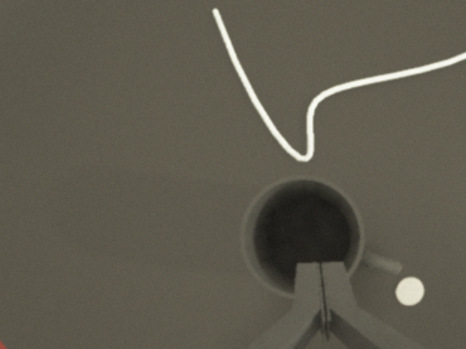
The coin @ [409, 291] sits 23 cm from the gripper's fingertips.
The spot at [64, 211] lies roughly 35 cm from the fingertips.
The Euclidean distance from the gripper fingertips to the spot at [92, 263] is 32 cm.
